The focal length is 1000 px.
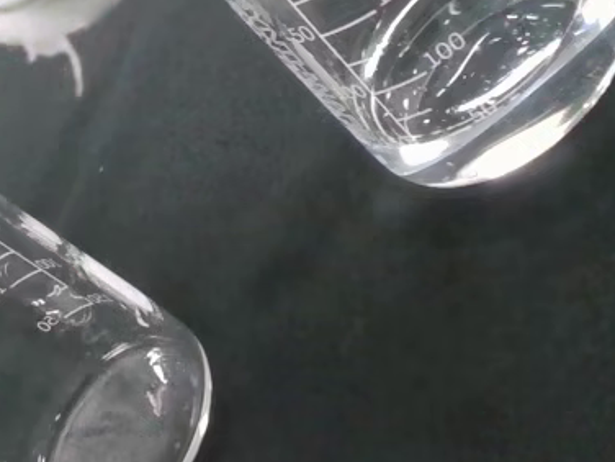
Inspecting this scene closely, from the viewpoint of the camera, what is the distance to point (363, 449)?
0.196 metres

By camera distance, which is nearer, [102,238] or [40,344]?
[40,344]

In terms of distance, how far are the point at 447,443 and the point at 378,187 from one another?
0.237ft

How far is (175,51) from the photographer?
1.116 ft

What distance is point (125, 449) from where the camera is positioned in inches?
8.65

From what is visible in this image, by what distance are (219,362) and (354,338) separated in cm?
3.9

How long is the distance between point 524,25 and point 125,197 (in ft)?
0.502

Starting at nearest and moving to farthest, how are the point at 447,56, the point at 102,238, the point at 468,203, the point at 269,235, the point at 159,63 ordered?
1. the point at 447,56
2. the point at 468,203
3. the point at 269,235
4. the point at 102,238
5. the point at 159,63

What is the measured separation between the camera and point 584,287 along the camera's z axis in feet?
0.611

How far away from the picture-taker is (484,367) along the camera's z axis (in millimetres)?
190

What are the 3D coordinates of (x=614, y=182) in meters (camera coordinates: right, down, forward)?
(0.059, -0.009, 0.195)

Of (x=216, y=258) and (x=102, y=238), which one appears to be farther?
(x=102, y=238)

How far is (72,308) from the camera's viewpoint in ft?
0.684

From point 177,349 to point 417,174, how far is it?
0.068m

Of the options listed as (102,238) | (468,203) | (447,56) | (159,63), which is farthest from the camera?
(159,63)

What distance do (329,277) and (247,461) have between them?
46 millimetres

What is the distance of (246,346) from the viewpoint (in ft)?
0.771

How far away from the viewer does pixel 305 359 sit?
22.0cm

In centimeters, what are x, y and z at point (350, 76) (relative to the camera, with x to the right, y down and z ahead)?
(0.8, -3.0, 19.7)

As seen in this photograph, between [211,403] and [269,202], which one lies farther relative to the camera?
[269,202]

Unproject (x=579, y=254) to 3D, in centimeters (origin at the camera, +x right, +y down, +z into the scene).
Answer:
(5.1, 0.5, 19.1)

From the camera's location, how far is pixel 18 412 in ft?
0.665

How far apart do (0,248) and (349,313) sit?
7.5cm
